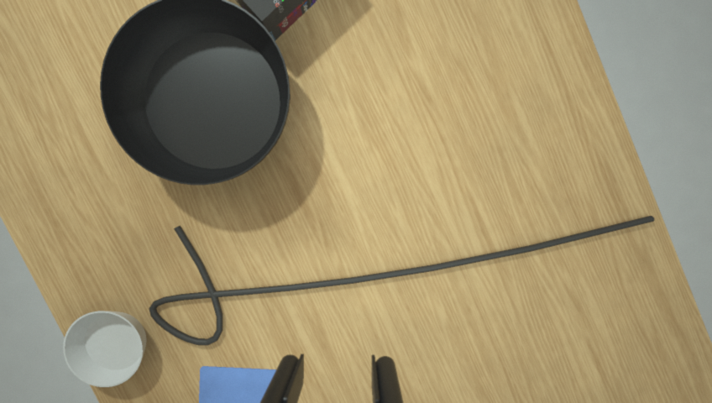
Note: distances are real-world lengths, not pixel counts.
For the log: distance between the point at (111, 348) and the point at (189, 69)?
26.0 centimetres
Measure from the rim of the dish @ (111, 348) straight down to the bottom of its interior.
1.3 centimetres
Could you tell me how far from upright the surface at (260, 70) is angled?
90 degrees
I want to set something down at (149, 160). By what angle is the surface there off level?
72 degrees
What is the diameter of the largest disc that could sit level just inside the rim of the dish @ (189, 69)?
14.2 centimetres
